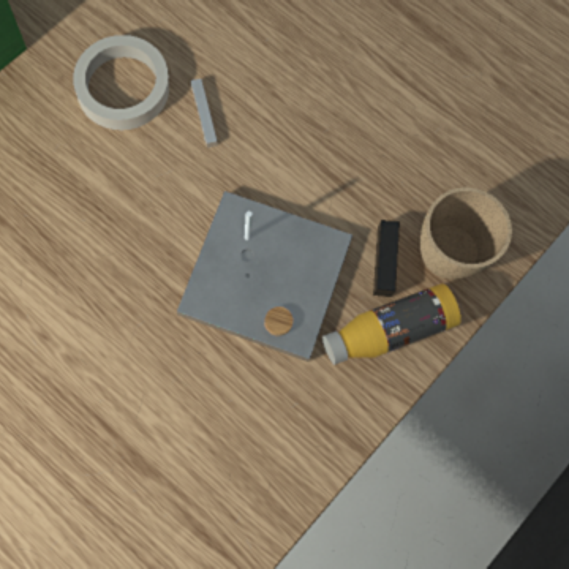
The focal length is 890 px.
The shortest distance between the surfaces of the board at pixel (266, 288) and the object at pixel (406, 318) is 0.6cm.
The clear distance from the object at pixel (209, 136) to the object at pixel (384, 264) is 19.1cm.
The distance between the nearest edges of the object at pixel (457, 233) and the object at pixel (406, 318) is 1.0cm.
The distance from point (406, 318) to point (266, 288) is 14.1cm.
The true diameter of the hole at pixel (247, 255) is 1.4cm.
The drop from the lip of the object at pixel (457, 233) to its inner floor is 6.9cm.
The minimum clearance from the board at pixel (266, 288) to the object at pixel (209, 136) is 5.8cm.
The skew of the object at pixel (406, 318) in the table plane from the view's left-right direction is 22°.
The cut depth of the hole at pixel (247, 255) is 0.4cm.
